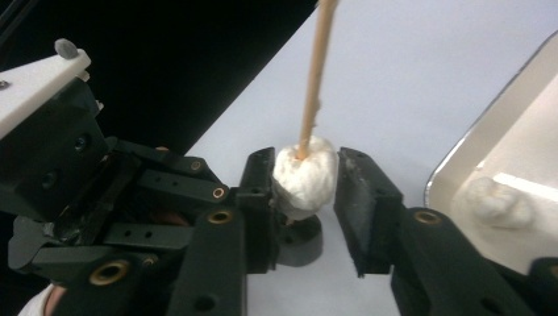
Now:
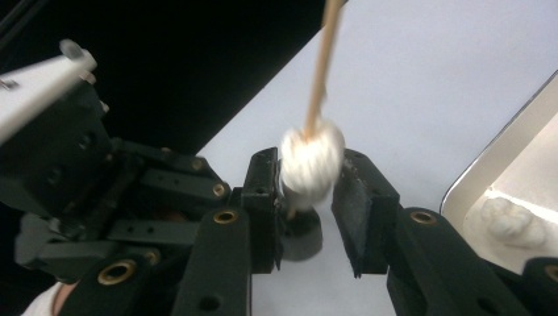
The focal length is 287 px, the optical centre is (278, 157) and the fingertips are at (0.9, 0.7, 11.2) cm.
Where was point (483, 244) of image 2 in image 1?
[469, 227]
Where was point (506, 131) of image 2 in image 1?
[493, 106]
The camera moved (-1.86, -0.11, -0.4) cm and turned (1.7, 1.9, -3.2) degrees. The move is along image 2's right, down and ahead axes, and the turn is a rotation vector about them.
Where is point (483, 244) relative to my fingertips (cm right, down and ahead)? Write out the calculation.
Match in image 1: (469, 227)
Lens distortion: small
Corrected for the turn = (469, 227) rotated by (-1.7, -1.9, 3.2) degrees = (453, 245)
Disparity in x = 453 - 483 = -30 px
Pixels from centre = 453 - 278 = 175 px
Depth = (focal length × move right - pixels from centre × move ahead) / disparity = (287 × (-1.86) - 175 × (-0.4)) / (-30) = (-533.82 - (-70)) / (-30) = -463.82 / (-30) = 15.5 cm
Right of the camera = (x - centre x) × depth / focal length = (483 - 278) × 15.5 / 287 = 11.1 cm
Down from the camera = (y - centre y) × depth / focal length = (244 - 157) × 15.5 / 287 = 4.7 cm
From the fingertips = (right, down, depth) - fingertips = (11.1, 4.7, 15.5) - (0.9, 0.7, 11.2) = (10.2, 4.0, 4.3) cm
If I closed now, would that point be between the fingertips? no
